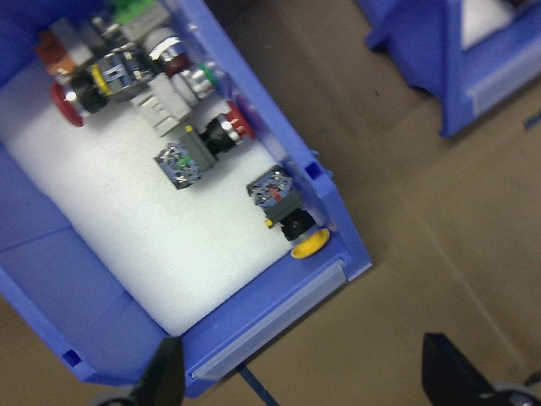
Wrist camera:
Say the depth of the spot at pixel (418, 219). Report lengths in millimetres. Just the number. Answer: 391
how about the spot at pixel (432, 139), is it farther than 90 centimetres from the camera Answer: No
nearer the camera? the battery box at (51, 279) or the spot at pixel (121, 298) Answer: battery box at (51, 279)
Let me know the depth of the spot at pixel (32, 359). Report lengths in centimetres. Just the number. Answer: 37.6
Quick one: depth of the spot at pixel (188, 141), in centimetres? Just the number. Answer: 31.1
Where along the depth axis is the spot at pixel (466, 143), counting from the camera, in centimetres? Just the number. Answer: 38.6
